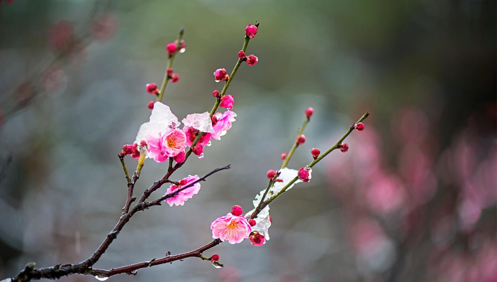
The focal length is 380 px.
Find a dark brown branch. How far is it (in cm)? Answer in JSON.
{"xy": [182, 188], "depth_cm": 19.3}
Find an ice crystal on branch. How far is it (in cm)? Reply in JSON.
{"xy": [199, 122], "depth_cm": 21.7}
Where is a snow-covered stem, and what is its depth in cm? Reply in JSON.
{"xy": [221, 92], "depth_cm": 21.9}
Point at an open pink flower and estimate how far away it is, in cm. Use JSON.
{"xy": [231, 228], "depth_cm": 22.0}
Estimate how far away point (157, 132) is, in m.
0.214
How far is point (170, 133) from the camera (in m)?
0.208
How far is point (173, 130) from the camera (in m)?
0.210
